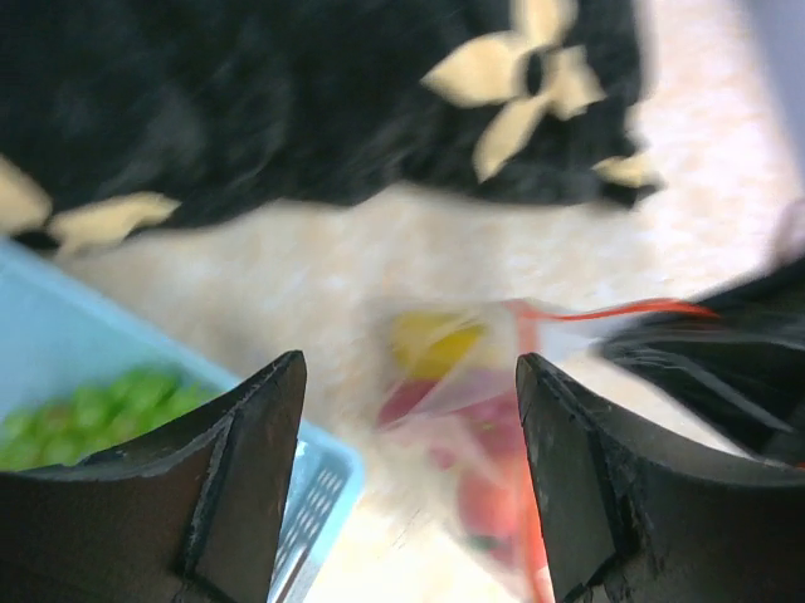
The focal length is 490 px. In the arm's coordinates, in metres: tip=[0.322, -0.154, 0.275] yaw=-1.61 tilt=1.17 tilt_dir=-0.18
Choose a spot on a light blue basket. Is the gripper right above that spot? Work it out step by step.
Light blue basket: pixel (68, 339)
Spot straight below the gripper: (313, 410)
Error right in the image ≈ -0.175 m
Error up in the image ≈ 0.044 m
Image right, in the arm's axes = (cos(yaw), sin(yaw)) = (cos(-1.61), sin(-1.61)) = (-0.039, -0.999)
Image up, in the arm's axes = (-sin(yaw), cos(yaw)) = (0.999, -0.039)
Move = error right · image right + error up · image up = -0.175 · (-0.039, -0.999) + 0.044 · (0.999, -0.039) = (0.051, 0.173) m
Goal = tip + move = (0.322, -0.154) + (0.051, 0.173) = (0.373, 0.019) m
Length of the move = √(0.051² + 0.173²) = 0.180 m
Lined up (within 0.02 m)? 0.180 ≥ 0.02, so no
